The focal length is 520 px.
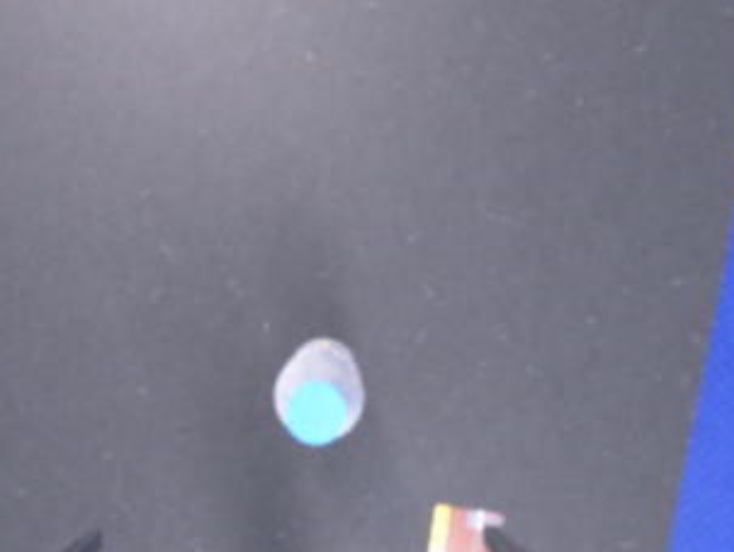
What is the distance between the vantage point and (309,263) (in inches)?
16.11

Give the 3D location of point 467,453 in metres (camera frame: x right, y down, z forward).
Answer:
(0.080, 0.144, 0.409)

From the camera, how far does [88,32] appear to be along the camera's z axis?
1.341 ft

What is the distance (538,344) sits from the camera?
417 millimetres

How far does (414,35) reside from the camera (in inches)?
16.70

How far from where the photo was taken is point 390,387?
0.408 meters

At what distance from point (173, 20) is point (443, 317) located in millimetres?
314

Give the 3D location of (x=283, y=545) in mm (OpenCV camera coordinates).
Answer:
(-69, 220, 395)

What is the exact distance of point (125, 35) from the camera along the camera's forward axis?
41.0 centimetres

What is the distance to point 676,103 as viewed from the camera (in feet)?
1.423

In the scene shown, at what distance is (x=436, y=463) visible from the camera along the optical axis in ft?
1.334
